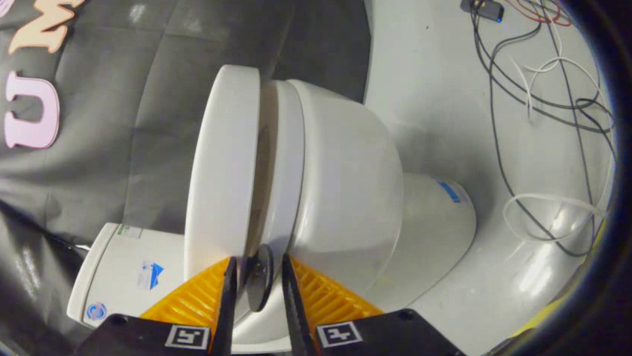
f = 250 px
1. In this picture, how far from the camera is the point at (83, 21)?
From the lens, the point at (83, 21) is about 33.9 centimetres away.
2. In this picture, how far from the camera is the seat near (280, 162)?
From the lens, the seat near (280, 162) is about 14.3 centimetres away.
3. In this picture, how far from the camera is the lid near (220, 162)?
From the lens, the lid near (220, 162) is about 12.3 centimetres away.
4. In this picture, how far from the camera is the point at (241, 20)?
From the lens, the point at (241, 20) is about 53.2 centimetres away.
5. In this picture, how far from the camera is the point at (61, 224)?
From the lens, the point at (61, 224) is about 51.7 centimetres away.
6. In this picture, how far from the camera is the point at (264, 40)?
From the lens, the point at (264, 40) is about 57.3 centimetres away.
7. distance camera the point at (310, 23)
The range from the camera to the point at (310, 23) is 59.9 centimetres.
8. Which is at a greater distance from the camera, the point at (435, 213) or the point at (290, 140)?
For the point at (435, 213) versus the point at (290, 140), the deeper object is the point at (435, 213).
